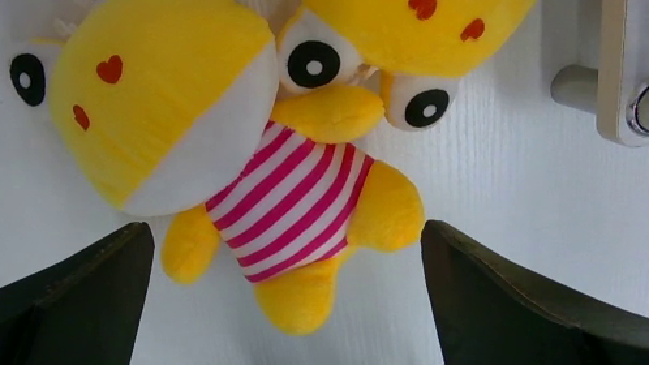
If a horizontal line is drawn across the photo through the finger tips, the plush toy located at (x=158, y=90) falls above it.
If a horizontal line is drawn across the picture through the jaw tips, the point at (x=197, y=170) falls above it.
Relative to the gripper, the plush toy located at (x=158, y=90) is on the left.
